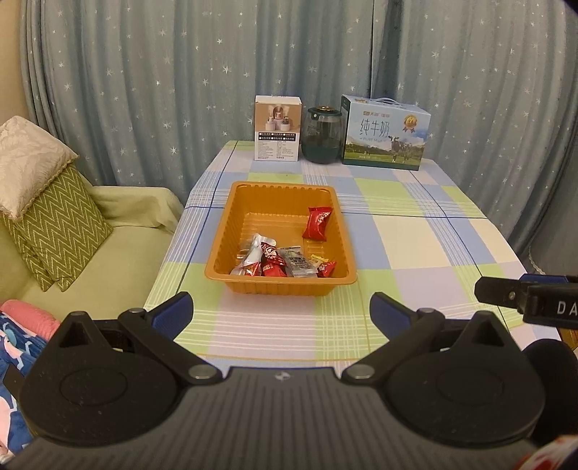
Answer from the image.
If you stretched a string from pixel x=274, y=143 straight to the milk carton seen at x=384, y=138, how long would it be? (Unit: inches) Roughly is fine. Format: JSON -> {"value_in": 13}
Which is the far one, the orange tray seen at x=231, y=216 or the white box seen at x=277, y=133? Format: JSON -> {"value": "white box"}
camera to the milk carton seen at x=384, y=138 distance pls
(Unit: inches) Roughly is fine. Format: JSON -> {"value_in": 30}
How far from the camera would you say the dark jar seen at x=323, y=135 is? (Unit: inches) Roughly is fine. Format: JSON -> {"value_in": 30}
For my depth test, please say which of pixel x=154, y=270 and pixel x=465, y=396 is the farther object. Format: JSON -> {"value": "pixel x=154, y=270"}
